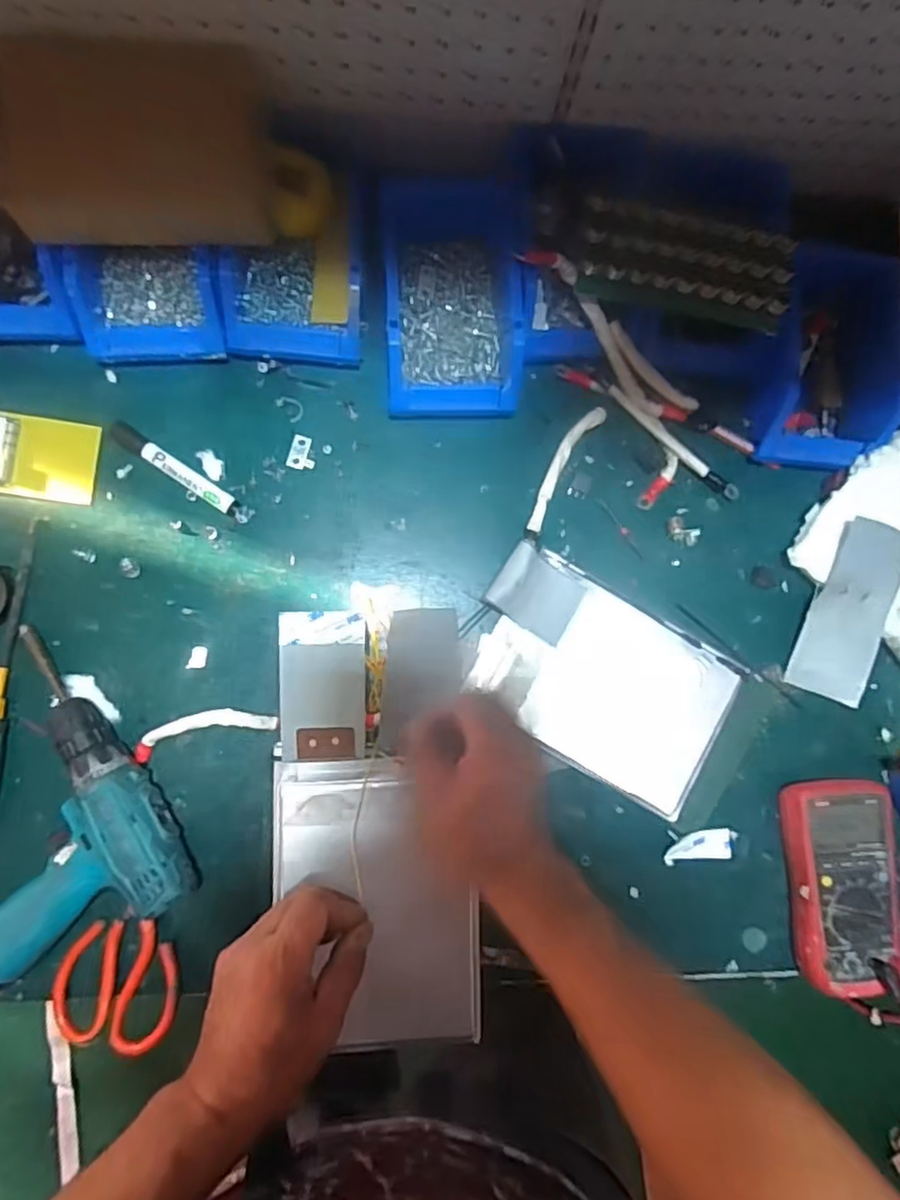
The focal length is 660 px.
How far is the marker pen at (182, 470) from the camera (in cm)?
59.0
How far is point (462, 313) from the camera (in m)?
0.551
